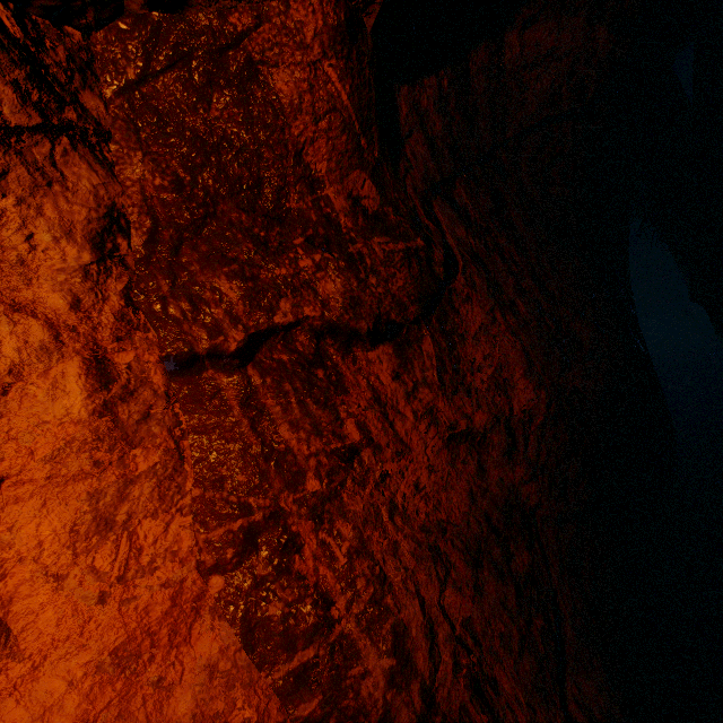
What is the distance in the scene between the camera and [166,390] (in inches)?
48.4

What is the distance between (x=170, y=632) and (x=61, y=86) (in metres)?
1.66

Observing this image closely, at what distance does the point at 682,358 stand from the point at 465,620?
7.69 meters

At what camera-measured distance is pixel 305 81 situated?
1.24 m

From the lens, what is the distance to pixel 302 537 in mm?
1243

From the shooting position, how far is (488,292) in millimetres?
2039

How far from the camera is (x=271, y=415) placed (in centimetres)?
130

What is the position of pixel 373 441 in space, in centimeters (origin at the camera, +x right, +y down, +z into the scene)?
(5, 33, 148)

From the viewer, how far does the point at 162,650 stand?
3.51ft

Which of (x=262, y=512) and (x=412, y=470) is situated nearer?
(x=262, y=512)

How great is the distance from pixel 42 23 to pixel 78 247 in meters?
0.62

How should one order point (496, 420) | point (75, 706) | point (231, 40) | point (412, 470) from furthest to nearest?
point (496, 420) > point (412, 470) > point (231, 40) > point (75, 706)

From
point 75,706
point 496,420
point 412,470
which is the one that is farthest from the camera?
point 496,420

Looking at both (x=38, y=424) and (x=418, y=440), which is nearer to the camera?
(x=38, y=424)

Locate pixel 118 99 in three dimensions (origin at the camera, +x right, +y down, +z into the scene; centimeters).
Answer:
(-80, -86, 119)

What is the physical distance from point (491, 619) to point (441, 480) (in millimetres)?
625

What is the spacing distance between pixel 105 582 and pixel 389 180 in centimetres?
181

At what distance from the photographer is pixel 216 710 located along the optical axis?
1074 millimetres

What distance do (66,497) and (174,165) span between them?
3.59 feet

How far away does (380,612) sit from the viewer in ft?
4.25

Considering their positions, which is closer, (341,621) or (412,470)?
(341,621)

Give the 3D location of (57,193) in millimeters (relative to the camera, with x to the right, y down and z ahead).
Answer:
(-916, -505, 1088)

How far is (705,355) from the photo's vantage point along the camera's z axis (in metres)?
6.39
